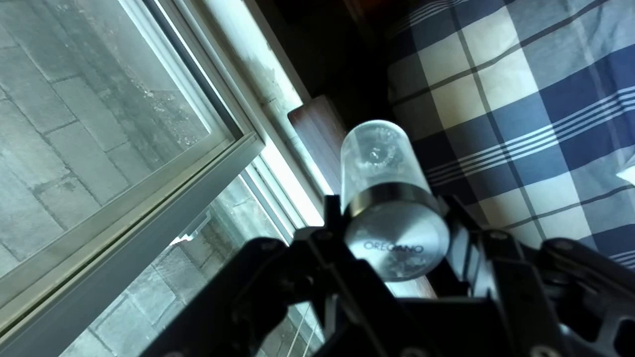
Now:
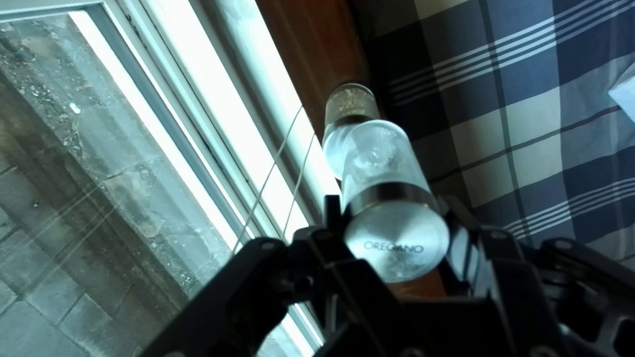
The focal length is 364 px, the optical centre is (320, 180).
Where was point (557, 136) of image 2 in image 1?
[578, 207]
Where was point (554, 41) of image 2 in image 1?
[557, 140]
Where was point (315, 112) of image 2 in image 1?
hidden
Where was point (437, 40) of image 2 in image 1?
[459, 142]
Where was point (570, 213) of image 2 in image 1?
hidden
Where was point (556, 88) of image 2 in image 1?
[567, 173]
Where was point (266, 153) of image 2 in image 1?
hidden
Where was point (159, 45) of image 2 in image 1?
[269, 178]
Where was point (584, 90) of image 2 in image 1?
[595, 173]
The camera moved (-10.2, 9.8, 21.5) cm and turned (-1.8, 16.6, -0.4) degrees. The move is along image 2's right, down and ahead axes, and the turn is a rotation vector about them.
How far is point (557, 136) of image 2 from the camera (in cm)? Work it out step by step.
Match in image 1: (578, 207)
Lens distortion: small
Without the rotation = (578, 207) rotated by (1.8, -16.6, 0.4) degrees = (443, 194)
Parallax in x = 443 - 557 = -114 px
Pixels from centre = 443 - 320 = 123 px
Depth = (focal length · move right - pixels from centre · move ahead) / parallax = (364 · (-10.2) - 123 · 21.5) / (-114) = (-3712.8 - 2644.5) / (-114) = -6357.3 / (-114) = 55.8 cm
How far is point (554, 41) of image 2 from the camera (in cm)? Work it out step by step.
Match in image 1: (557, 140)
Lens distortion: small
Without the rotation = (557, 140) rotated by (1.8, -16.6, 0.4) degrees = (428, 135)
Parallax in x = 428 - 554 = -126 px
Pixels from centre = 428 - 320 = 108 px
Depth = (focal length · move right - pixels from centre · move ahead) / parallax = (364 · (-10.2) - 108 · 21.5) / (-126) = (-3712.8 - 2322) / (-126) = -6034.8 / (-126) = 47.9 cm
